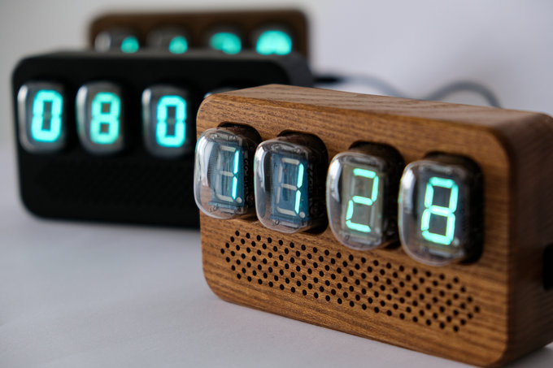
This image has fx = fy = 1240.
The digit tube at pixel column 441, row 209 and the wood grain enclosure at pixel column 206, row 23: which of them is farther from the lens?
The wood grain enclosure.
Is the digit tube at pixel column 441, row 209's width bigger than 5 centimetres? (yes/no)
No.
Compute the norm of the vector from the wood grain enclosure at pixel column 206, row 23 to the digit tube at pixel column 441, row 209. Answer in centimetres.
About 43.1 centimetres.
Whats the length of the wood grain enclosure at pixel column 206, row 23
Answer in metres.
About 0.131 metres.
